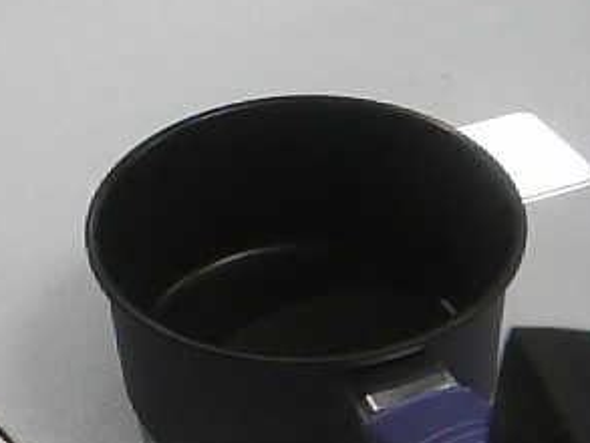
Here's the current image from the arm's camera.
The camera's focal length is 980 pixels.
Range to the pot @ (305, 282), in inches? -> It's about 19 inches away.
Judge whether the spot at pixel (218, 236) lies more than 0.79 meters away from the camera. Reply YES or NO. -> NO.
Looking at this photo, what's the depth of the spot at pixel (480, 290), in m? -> The camera is 0.41 meters from the spot at pixel (480, 290).
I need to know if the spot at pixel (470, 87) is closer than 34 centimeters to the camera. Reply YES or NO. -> NO.
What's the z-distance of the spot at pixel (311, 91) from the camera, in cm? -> Estimated at 63 centimeters.
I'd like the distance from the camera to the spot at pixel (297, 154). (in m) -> Somewhere near 0.46 meters.
